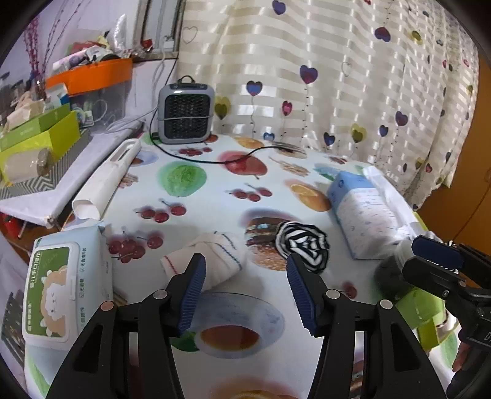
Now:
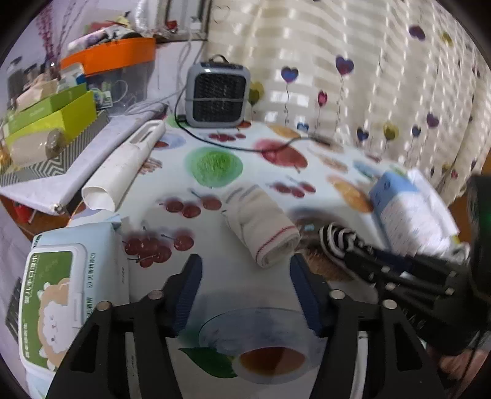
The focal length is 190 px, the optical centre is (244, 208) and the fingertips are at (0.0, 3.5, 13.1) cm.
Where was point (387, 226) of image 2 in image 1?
[342, 220]
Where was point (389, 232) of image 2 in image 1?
[344, 226]
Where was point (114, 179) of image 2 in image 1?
[98, 192]
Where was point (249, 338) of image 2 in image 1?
[208, 317]
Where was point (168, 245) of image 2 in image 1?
[143, 245]
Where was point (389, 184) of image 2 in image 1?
[342, 182]
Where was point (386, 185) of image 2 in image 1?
[340, 184]
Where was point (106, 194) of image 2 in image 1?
[93, 206]
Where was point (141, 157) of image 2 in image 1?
[120, 173]
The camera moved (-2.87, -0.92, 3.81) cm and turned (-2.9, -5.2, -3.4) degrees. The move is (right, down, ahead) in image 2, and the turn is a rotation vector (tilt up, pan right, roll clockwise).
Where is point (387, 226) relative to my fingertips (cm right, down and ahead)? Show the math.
Match in image 1: (342, 220)
Lens distortion: too large to triangulate
Depth ≈ 21.1 cm
Right of the camera ≈ 20.0 cm
Down from the camera ≈ 2.4 cm
Offset = (right, down, depth) - fingertips = (20.0, 2.4, 21.1) - (0.0, 3.5, 13.1) = (20.0, -1.1, 8.0) cm
Would closing now pinch that exact spot? no
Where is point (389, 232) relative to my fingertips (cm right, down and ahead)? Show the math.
Match in image 1: (344, 226)
Lens distortion: too large to triangulate
Depth ≈ 20.4 cm
Right of the camera ≈ 19.9 cm
Down from the camera ≈ 3.3 cm
Offset = (right, down, depth) - fingertips = (19.9, 3.3, 20.4) - (0.0, 3.5, 13.1) = (19.9, -0.2, 7.3) cm
Would closing now pinch that exact spot? no
